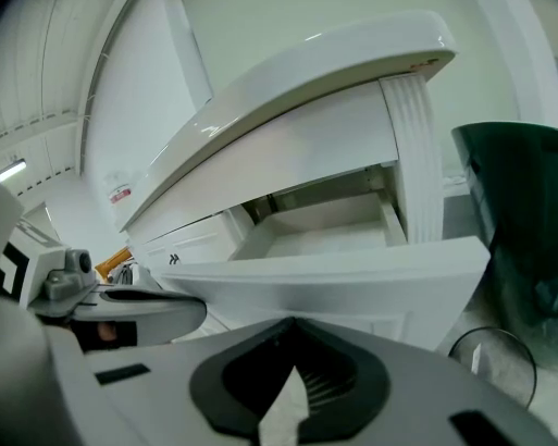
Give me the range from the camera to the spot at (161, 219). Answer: About 39.6 centimetres.
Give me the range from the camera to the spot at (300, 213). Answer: About 32.3 centimetres.
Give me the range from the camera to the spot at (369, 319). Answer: About 7.8 centimetres.
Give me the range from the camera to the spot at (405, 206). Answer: About 16.5 centimetres.
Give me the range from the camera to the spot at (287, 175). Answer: About 21.3 centimetres.
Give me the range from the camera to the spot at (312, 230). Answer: About 32.7 centimetres.
